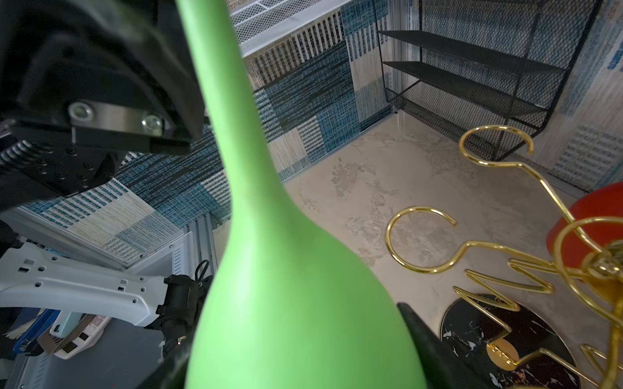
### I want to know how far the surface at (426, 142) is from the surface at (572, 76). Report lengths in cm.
The distance is about 27.5 centimeters.

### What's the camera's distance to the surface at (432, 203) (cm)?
Roughly 50.5 centimeters.

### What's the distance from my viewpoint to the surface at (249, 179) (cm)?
The surface at (249, 179) sits about 4.5 centimeters away.

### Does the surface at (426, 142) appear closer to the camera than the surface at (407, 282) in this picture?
No

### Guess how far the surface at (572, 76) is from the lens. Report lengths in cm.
38.2 centimeters, roughly.

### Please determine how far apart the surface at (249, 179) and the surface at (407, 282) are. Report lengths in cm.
I get 45.5 centimeters.

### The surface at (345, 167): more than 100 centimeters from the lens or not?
No

